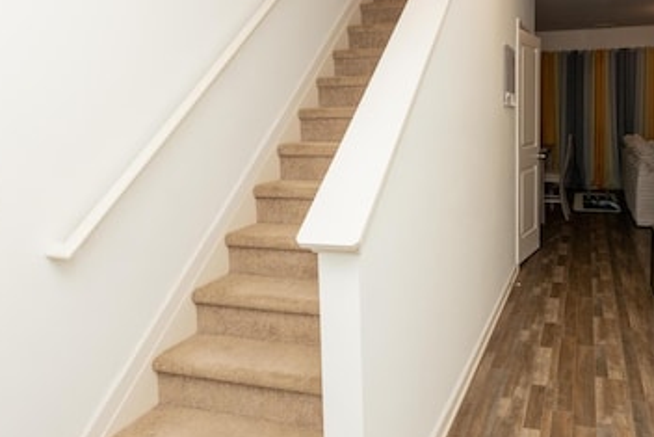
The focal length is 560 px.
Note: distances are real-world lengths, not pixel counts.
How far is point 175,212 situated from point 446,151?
112cm

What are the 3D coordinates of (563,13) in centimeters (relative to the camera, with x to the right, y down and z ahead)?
(334, -288, 725)

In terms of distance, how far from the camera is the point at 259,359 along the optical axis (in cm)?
218

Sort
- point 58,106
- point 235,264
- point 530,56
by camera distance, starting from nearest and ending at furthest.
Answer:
point 58,106 → point 235,264 → point 530,56

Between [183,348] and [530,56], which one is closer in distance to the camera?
[183,348]

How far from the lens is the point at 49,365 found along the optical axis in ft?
6.31

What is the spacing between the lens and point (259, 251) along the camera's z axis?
2584 mm

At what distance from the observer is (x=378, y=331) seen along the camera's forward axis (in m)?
1.58

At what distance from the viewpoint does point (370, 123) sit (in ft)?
5.52

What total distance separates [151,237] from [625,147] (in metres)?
6.65

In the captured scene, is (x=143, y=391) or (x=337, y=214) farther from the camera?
(x=143, y=391)

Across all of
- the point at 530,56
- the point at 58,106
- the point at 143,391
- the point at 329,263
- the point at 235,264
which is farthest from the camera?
the point at 530,56

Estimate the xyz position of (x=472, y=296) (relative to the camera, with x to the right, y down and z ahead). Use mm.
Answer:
(737, 388, 2771)

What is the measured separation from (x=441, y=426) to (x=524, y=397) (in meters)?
0.50

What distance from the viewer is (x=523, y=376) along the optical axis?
267 centimetres

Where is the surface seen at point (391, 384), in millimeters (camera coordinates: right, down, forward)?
(199, 482, 1700)

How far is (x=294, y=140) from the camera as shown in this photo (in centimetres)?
314

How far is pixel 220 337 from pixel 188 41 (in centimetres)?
121

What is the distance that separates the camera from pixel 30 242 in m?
1.83

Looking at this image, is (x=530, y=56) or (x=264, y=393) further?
(x=530, y=56)

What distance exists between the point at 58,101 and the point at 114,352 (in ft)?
2.87

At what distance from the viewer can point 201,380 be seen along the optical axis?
2.23m

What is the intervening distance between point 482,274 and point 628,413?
0.98 m
